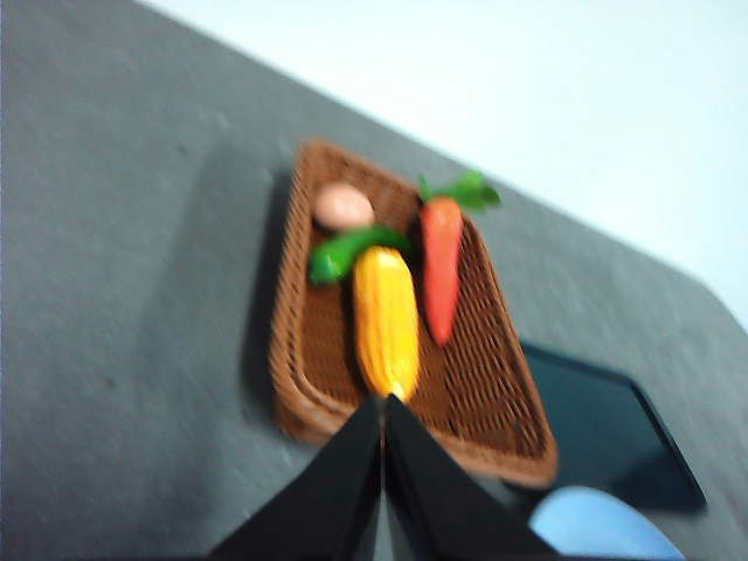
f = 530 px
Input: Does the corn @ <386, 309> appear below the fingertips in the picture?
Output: No.
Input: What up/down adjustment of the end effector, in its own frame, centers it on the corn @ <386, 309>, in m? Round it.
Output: 0.08 m down.
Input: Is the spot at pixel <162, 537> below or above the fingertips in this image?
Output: Below.
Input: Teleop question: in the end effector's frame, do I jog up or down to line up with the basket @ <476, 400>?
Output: Down.
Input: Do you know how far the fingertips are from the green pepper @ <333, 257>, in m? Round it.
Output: Around 0.28 m.
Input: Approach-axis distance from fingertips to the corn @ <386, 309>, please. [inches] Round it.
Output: Around 9 in.
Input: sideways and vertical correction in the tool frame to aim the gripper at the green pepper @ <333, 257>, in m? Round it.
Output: 0.04 m to the left and 0.05 m down.
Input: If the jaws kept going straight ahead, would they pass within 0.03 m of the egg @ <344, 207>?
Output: No.
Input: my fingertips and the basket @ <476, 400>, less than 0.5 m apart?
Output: Yes.
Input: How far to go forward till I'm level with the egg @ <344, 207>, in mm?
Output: Around 342 mm.
